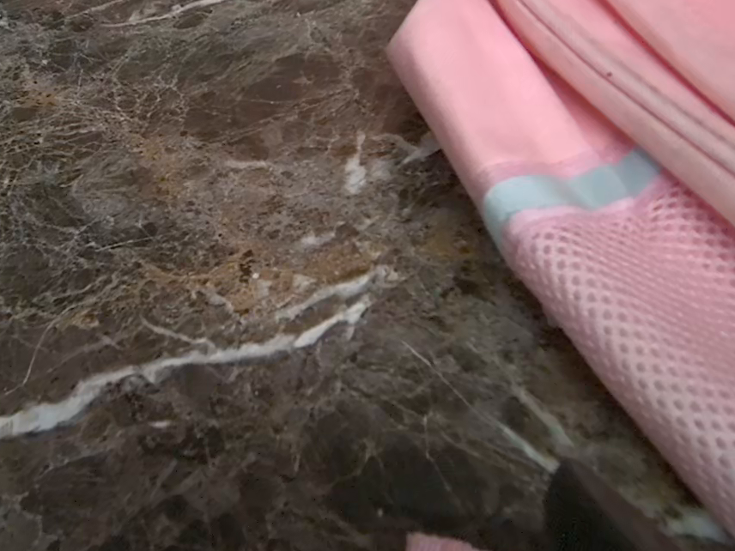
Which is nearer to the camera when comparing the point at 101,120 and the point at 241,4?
the point at 101,120

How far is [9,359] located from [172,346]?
0.054m

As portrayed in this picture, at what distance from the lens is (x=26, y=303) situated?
0.186m

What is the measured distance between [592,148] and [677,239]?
29 millimetres

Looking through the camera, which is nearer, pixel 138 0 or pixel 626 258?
pixel 626 258

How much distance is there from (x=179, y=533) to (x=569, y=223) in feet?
0.406

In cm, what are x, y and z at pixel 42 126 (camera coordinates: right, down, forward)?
(-14.0, -5.8, 22.3)

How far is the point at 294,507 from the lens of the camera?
0.163 meters

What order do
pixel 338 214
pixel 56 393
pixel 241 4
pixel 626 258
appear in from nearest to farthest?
pixel 626 258
pixel 56 393
pixel 338 214
pixel 241 4

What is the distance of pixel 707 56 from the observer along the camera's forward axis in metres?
0.171

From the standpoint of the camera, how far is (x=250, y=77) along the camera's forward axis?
0.236 m

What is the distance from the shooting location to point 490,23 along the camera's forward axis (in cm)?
18.7

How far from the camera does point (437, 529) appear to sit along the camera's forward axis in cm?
16.4

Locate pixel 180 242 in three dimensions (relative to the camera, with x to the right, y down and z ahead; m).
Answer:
(-0.067, -0.011, 0.199)

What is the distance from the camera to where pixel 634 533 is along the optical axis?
8.8cm

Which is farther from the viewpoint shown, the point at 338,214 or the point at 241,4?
the point at 241,4

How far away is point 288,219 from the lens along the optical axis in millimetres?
204

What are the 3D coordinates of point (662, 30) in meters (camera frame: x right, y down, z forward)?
(0.082, -0.066, 0.173)

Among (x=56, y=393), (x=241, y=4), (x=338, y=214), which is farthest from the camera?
(x=241, y=4)

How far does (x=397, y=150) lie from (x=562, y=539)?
5.53 inches

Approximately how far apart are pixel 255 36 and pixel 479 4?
0.107m

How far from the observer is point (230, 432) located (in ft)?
0.561

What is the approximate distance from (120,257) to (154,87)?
82 mm
